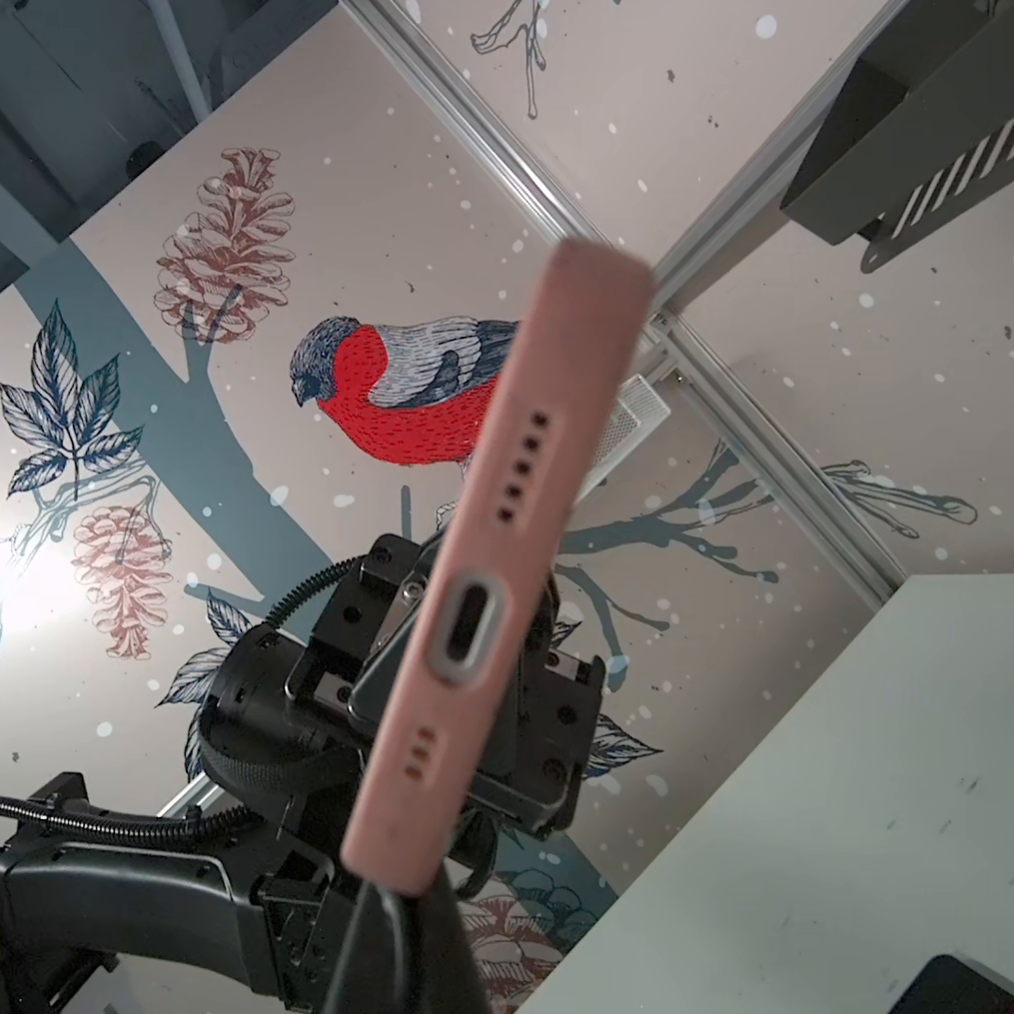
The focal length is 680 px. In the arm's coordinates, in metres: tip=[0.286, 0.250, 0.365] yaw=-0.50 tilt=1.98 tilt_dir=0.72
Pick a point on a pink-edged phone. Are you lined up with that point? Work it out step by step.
Pink-edged phone: at (560, 380)
Where the gripper would land, going straight down: below the picture
Error right in the picture ≈ 0.048 m
Error up in the picture ≈ -0.036 m, after correcting for the viewing angle (in raw pixels, the point is above the landing spot)
Picture right, in the arm's axes = (cos(yaw), sin(yaw)) = (cos(-0.50), sin(-0.50)) = (0.878, -0.479)
Picture up, in the arm's axes = (-sin(yaw), cos(yaw)) = (0.479, 0.878)
Move = error right × picture right + error up × picture up = 0.048 × (0.878, -0.479) + (-0.036) × (0.479, 0.878) = (0.025, -0.055) m
Target = tip + move = (0.286, 0.250) + (0.025, -0.055) = (0.311, 0.195) m
Distance to move = √(0.025² + (-0.055)²) = 0.060 m
Lined up (within 0.02 m)? 0.060 ≥ 0.02, so no
